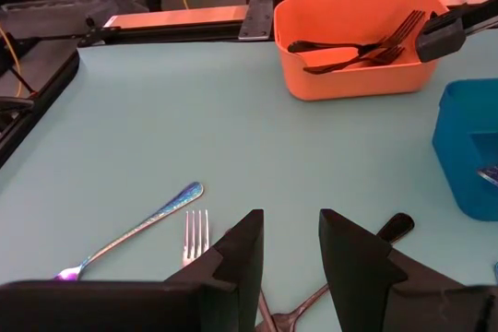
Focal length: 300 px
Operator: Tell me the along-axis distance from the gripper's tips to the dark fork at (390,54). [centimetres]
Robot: 35.5 centimetres.
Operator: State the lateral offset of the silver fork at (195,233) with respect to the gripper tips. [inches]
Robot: 3.0 inches to the left.
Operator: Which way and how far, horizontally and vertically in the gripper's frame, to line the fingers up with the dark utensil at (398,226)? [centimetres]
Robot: 11.2 centimetres to the right, then 8.5 centimetres down.
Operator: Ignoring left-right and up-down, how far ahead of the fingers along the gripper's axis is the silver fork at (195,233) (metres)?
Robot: 0.152 metres.
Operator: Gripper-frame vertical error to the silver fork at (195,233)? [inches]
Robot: 4.0 inches down.
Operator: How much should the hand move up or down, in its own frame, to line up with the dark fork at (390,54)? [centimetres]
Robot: 6.4 centimetres up.
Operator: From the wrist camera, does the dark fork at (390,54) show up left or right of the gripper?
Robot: Right.
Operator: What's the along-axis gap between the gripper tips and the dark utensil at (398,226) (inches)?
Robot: 5.4 inches.
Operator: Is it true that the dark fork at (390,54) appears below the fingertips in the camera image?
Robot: No.
